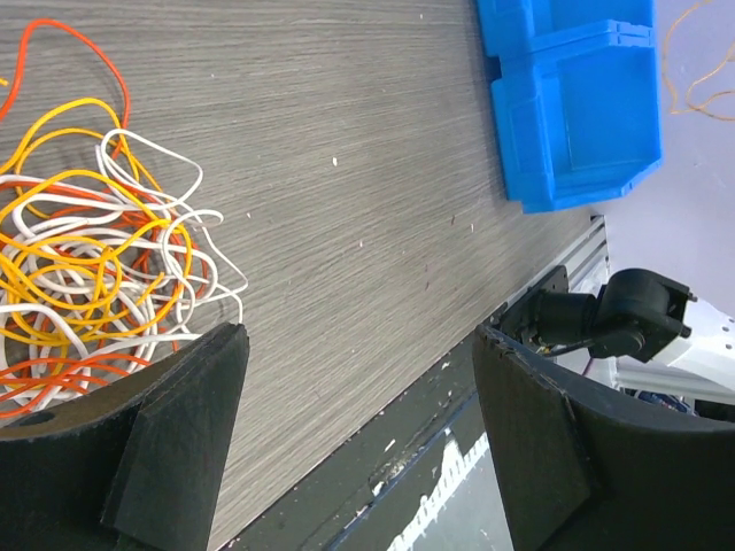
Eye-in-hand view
(1) Is the camera more than 20 centimeters away from the spot at (581,339)? True or false?
Solution: true
(2) Tell me how far into the scene the spot at (224,100) sits, measured from the camera. I need it in centimeters.
Solution: 25.1 centimeters
(3) I'd like to know how much farther the spot at (431,409) is than the spot at (147,253) from where the camera is. I need it in centimeters.
Solution: 18.1 centimeters
(4) Give me the range from the camera to the spot at (399,455). I need it in centimeters.
Solution: 36.6 centimeters
(5) what depth is the spot at (435,481) at
I need it in centimeters.
Solution: 39.9 centimeters
(6) How far into the scene is the spot at (396,116), counting from the camera, in centimeters?
Solution: 36.0 centimeters
